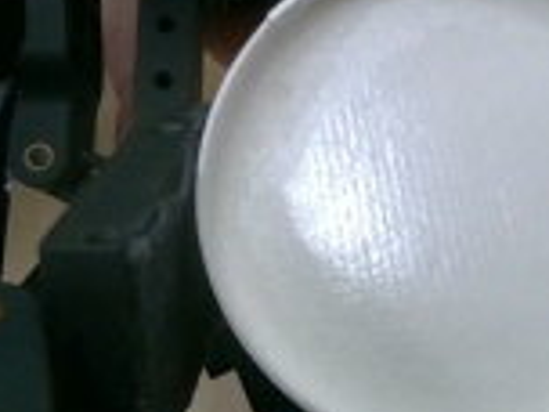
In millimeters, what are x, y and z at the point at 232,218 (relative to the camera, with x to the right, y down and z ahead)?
(-4, 1, 80)

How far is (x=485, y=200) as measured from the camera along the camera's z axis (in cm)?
7.7

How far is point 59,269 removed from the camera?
72 mm

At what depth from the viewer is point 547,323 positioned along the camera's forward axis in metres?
0.073

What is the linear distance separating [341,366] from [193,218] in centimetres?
2.1

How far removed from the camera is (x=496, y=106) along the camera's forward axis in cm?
8.0

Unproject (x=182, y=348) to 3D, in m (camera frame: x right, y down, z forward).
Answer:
(-0.009, 0.014, 0.081)

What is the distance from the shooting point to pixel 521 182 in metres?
0.077

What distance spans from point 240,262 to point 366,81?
0.075ft

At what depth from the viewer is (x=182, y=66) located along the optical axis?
13.8 cm

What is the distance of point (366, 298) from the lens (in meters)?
0.077

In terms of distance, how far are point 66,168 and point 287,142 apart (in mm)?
63

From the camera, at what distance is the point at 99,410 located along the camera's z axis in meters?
0.076

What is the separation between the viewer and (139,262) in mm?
70

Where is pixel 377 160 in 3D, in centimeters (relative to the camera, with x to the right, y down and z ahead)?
(1.1, -0.5, 8.0)

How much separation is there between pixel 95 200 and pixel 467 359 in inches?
1.52

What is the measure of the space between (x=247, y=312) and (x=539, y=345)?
0.028 meters
